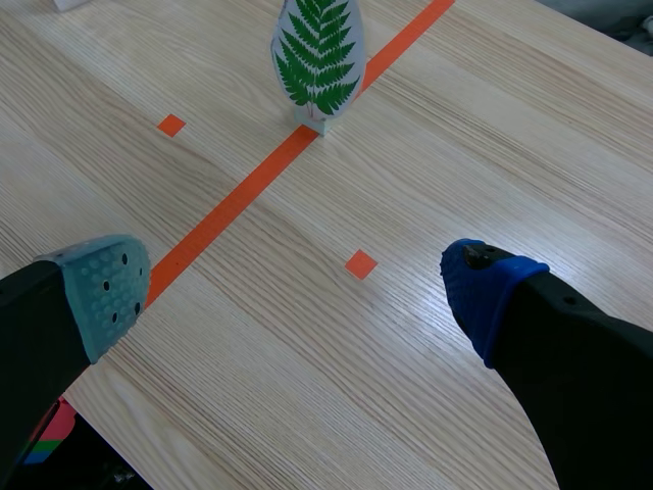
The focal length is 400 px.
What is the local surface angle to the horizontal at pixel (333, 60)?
70 deg
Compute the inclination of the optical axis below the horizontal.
67 deg
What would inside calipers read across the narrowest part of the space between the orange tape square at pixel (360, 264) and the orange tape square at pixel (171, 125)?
200 mm
